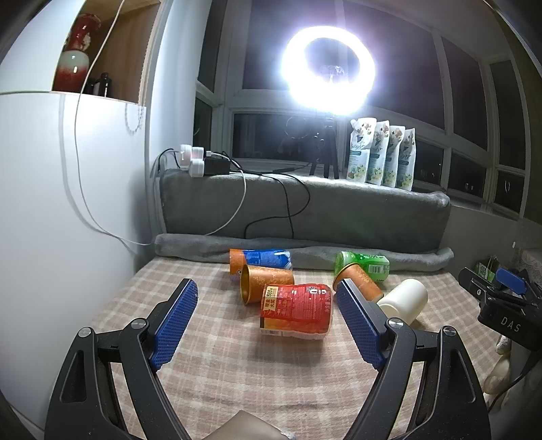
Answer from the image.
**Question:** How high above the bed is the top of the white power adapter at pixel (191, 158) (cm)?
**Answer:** 26.2 cm

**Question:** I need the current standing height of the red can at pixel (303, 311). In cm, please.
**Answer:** 8.1 cm

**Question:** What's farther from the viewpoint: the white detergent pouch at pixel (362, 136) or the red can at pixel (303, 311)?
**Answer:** the white detergent pouch

